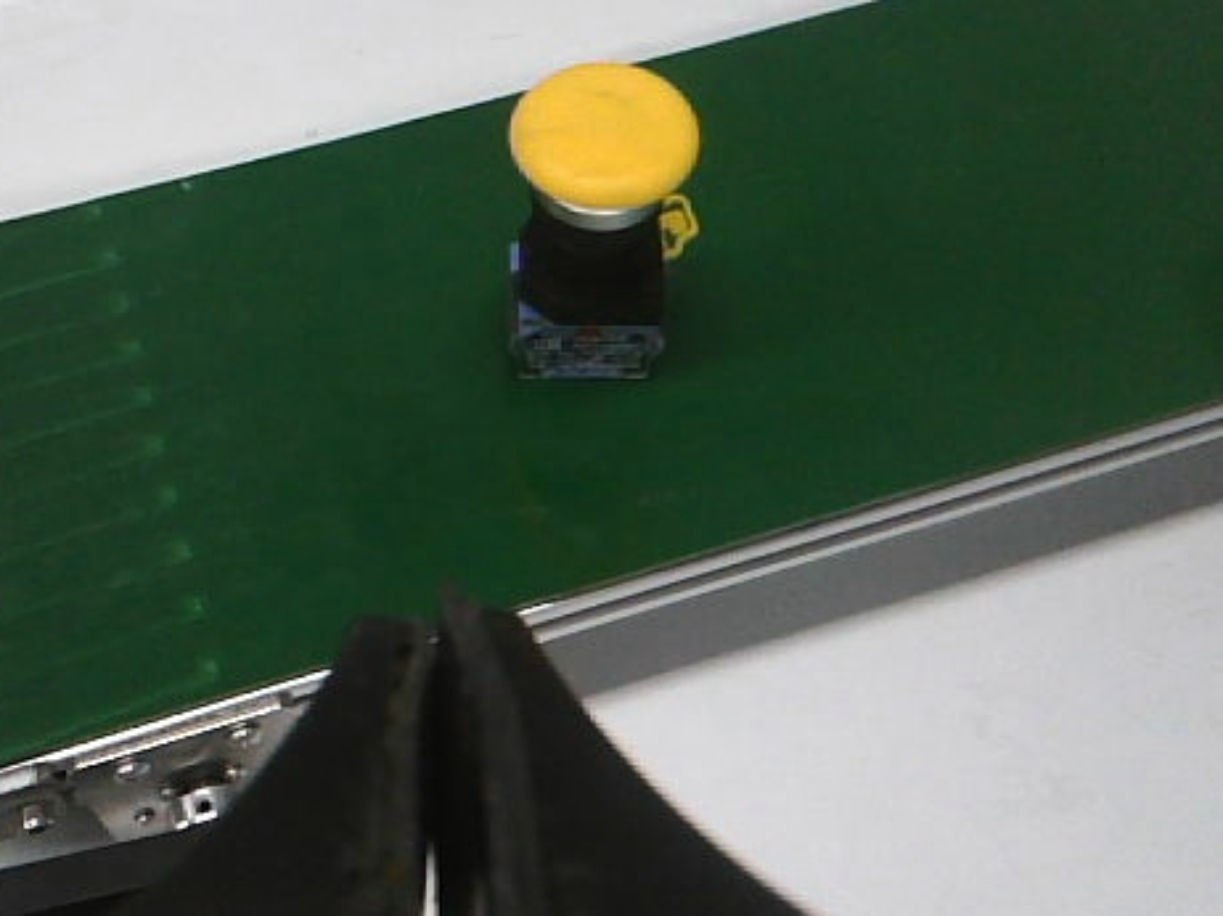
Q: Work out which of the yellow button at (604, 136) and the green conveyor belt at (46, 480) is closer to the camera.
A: I'd say the yellow button.
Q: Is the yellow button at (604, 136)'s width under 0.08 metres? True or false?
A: true
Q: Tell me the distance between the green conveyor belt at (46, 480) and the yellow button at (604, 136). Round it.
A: Best guess: 6 inches.
